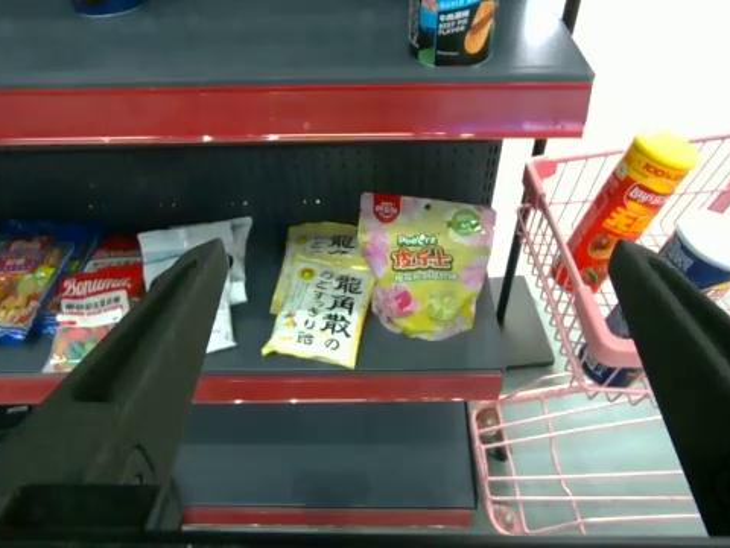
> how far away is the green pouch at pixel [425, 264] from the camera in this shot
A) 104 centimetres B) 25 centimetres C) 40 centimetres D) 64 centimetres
D
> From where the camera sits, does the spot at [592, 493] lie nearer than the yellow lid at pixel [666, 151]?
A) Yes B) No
B
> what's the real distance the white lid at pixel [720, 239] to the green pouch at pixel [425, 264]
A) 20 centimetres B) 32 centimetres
B
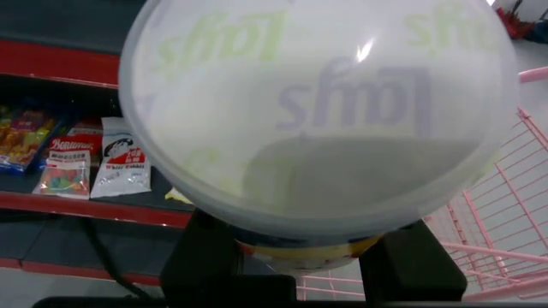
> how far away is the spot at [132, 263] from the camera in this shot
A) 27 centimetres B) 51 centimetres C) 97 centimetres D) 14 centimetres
C
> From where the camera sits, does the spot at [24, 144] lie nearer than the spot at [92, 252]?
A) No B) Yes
B
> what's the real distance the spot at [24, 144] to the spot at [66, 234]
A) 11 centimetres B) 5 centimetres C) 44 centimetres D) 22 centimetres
C
